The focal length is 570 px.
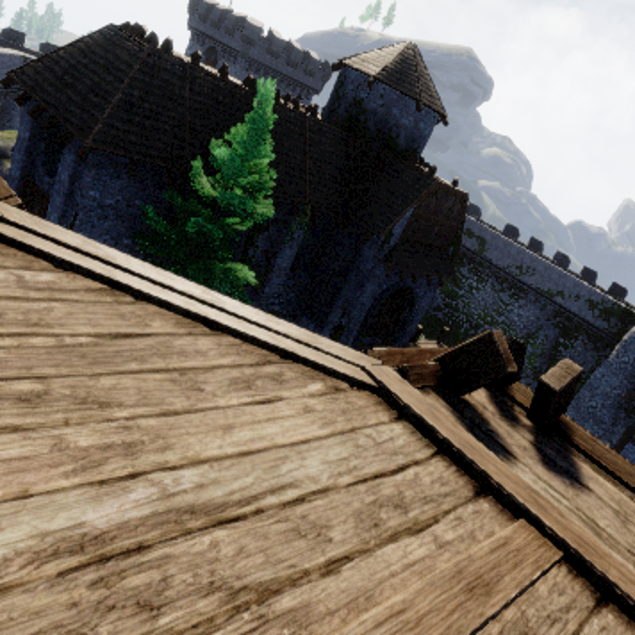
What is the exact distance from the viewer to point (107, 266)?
3.24 metres

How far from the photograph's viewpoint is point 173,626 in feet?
4.99

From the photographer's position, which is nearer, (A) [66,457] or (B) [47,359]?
(A) [66,457]

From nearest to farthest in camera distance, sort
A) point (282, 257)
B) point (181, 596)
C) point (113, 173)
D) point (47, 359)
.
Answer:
point (181, 596), point (47, 359), point (113, 173), point (282, 257)

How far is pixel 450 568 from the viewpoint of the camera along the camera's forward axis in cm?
210

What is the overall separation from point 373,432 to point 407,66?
92.0 ft

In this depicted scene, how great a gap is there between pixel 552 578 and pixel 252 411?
4.93 ft

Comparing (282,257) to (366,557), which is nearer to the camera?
(366,557)

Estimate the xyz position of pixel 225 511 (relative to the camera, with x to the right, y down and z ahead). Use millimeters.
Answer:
(-306, 669, 1972)

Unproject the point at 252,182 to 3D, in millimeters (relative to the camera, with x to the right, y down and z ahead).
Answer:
(-2078, -4477, 19665)

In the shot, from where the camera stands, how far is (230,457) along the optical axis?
224 centimetres

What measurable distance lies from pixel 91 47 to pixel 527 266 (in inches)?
1552

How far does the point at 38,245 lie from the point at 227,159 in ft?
52.6

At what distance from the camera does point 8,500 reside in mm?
1684

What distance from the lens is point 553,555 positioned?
245 cm

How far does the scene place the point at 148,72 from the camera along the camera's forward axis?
19.9 m

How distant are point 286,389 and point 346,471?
61 cm

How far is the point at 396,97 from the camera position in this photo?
2708cm

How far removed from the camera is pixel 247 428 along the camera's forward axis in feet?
8.06

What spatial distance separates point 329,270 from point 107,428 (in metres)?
26.2

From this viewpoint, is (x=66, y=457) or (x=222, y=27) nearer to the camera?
(x=66, y=457)

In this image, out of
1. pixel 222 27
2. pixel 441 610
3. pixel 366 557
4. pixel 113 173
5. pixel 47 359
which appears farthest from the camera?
pixel 222 27

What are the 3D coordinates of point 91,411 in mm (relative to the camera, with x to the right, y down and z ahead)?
(-817, 350, 2174)
